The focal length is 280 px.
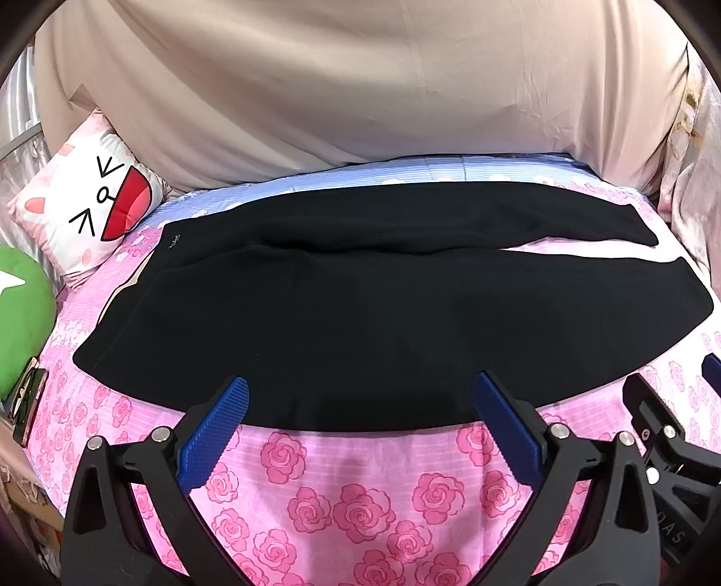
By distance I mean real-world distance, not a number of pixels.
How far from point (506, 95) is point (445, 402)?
0.44 m

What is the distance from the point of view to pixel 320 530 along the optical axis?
0.12m

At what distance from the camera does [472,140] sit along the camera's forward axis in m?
0.40

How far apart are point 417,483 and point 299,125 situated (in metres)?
0.49

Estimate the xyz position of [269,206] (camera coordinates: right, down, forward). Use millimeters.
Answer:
(-138, -135, 396)

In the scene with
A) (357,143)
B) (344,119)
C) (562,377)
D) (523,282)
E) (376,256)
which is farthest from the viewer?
(357,143)

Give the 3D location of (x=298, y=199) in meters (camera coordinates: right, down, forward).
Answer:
(-0.092, -0.143, 0.398)

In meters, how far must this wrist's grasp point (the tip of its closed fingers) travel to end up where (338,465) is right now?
0.08

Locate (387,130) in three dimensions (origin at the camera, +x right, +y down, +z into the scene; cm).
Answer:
(4.5, -26.5, 39.2)

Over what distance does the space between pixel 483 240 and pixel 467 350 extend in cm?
14.1

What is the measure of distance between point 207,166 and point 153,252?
22.3 cm

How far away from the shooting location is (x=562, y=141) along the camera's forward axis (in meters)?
0.36

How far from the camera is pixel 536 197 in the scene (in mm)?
335

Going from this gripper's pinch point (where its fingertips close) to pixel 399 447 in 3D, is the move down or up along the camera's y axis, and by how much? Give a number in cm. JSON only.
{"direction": "down", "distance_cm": 6.4}

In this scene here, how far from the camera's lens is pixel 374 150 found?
0.45m

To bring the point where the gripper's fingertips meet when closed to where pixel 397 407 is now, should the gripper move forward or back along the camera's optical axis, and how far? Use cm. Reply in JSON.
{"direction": "forward", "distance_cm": 4.4}

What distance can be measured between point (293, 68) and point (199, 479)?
44.5 cm

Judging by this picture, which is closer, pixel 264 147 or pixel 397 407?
pixel 397 407

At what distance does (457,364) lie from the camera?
0.618 feet

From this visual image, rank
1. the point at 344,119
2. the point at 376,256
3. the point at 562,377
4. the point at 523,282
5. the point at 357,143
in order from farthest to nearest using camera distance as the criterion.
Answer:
the point at 357,143 → the point at 344,119 → the point at 376,256 → the point at 523,282 → the point at 562,377

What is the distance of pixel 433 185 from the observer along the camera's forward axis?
383 millimetres

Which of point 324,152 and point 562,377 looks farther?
point 324,152

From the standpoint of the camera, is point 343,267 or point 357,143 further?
point 357,143

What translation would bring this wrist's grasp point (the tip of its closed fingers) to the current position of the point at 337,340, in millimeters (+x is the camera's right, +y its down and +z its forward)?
(-17, 2, 87)

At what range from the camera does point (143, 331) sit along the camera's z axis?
0.804 ft

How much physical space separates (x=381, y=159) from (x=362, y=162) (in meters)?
0.04

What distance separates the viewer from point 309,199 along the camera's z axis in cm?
39.5
